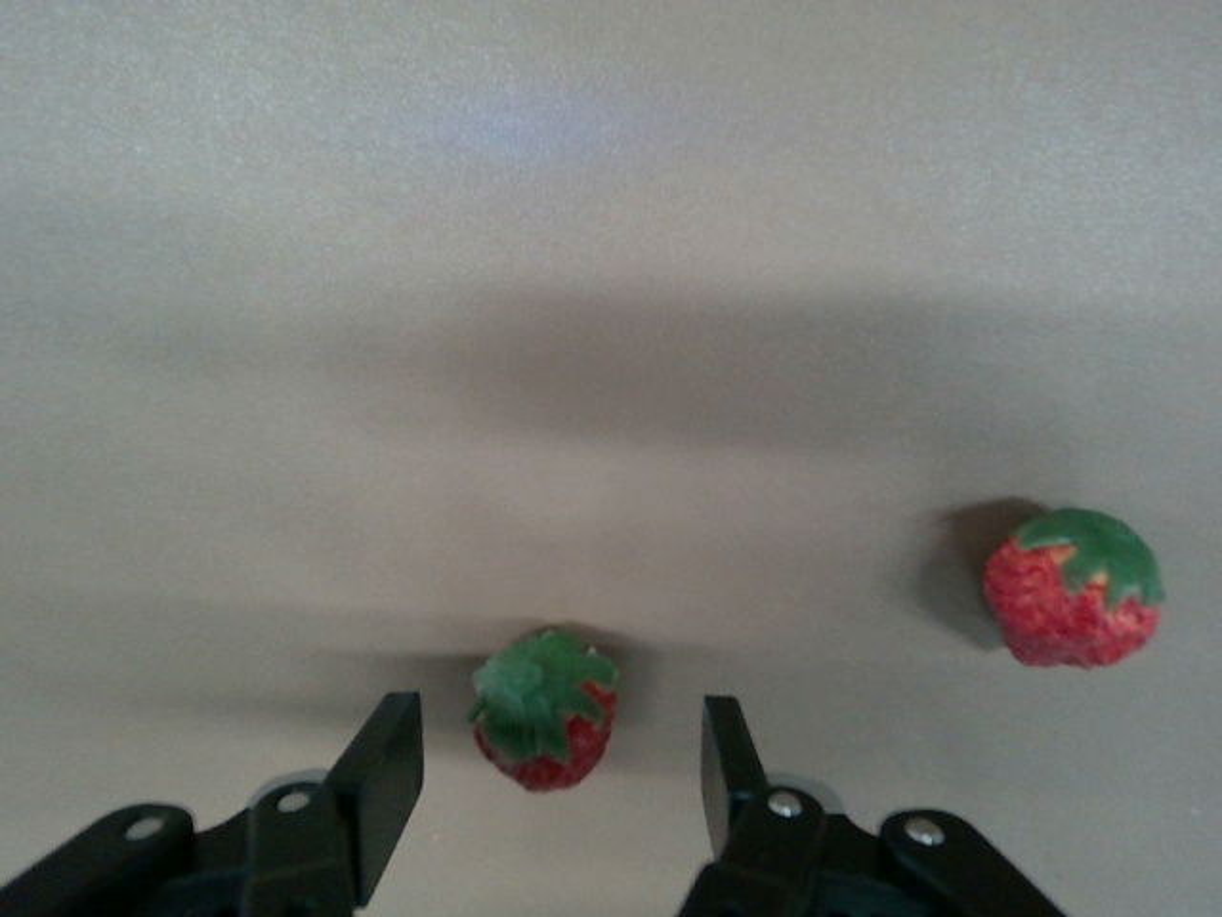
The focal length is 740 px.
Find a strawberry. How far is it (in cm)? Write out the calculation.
Position in the image: (545, 707)
Edges: (493, 762), (599, 656)
Apparent size = sqrt((599 - 493)**2 + (762 - 656)**2) = 150 px
Actual size ~ 3.0 cm
Depth = focal length * actual size / apparent size = 740 * 3.0 / 150 = 14.8 cm
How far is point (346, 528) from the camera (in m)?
0.159
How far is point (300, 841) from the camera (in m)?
0.105
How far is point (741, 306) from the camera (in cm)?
14.9
